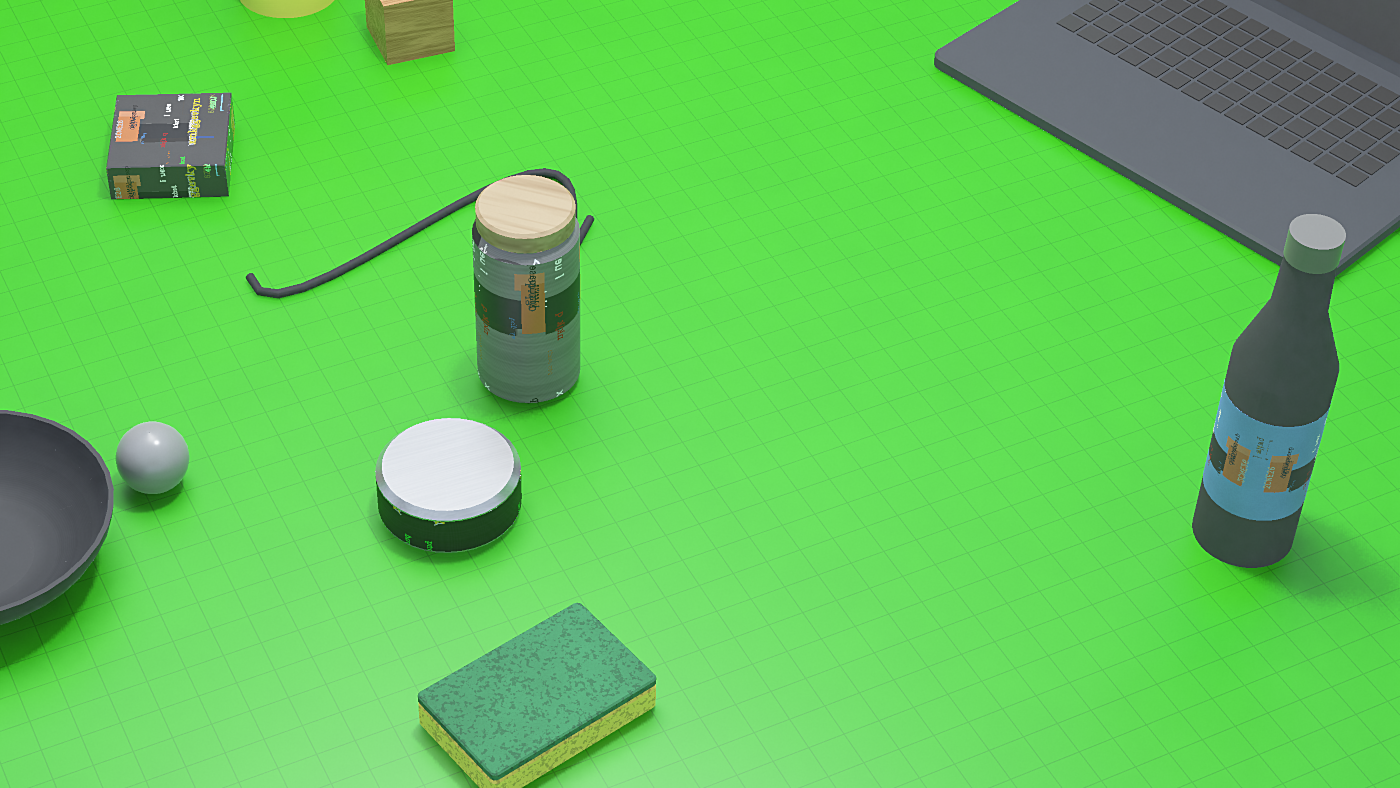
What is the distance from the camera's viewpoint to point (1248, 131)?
1.798 m

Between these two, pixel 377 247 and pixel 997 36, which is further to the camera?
pixel 997 36

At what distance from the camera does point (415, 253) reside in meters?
1.694

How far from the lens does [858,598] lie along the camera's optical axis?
1.481m

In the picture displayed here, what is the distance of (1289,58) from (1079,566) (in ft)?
1.761

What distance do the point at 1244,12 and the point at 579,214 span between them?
1.774 ft

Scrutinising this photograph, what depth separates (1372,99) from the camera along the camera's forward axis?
6.004 feet

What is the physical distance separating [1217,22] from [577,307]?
0.605 meters

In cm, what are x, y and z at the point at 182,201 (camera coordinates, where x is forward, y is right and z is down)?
(172.7, -34.8, -12.9)

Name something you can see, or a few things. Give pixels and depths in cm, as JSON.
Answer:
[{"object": "jar", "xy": [527, 288], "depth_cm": 152.1}]

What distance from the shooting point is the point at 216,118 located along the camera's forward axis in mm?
1748

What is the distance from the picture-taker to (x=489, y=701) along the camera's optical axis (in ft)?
4.544

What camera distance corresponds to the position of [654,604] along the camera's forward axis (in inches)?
58.01

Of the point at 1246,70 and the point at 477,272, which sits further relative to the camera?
the point at 1246,70

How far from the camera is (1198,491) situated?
1553 millimetres

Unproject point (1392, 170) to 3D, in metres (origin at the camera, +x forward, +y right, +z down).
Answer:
(1.771, 0.477, -0.154)

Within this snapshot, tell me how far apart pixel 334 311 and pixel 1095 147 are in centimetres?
53.9

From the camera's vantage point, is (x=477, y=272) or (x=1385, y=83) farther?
(x=1385, y=83)
